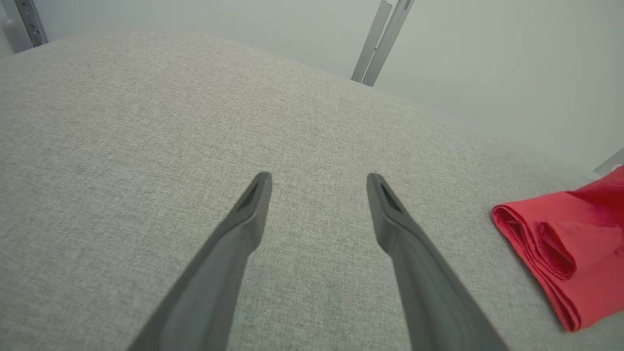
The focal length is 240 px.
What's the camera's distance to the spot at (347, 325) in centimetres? 13.9
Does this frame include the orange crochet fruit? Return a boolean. False
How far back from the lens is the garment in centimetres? 18.7
